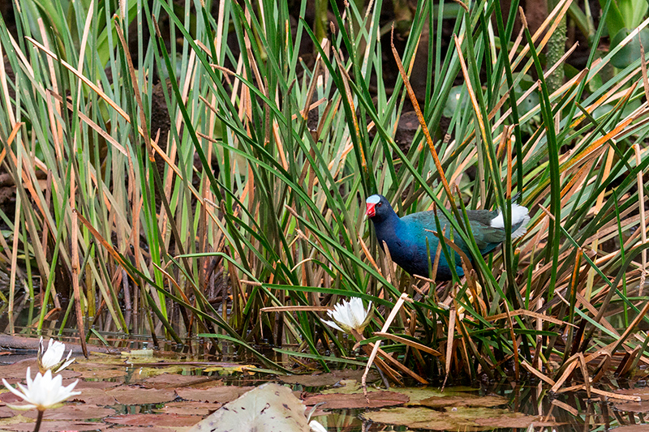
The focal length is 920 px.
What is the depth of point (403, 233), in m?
1.984
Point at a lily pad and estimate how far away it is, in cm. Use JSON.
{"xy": [451, 418], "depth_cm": 155.2}
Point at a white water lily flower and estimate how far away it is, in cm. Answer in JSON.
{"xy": [350, 316], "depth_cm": 162.7}
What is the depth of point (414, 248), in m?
1.971
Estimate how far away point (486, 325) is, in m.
1.690
